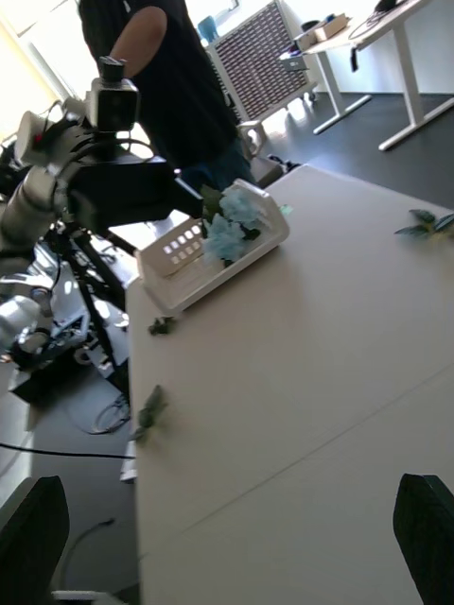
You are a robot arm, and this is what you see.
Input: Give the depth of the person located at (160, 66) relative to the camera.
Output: 1.13 meters.
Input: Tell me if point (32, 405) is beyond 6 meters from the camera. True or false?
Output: False.
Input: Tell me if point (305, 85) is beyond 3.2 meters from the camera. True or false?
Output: True.
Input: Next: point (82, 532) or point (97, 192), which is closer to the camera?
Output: Point (97, 192).
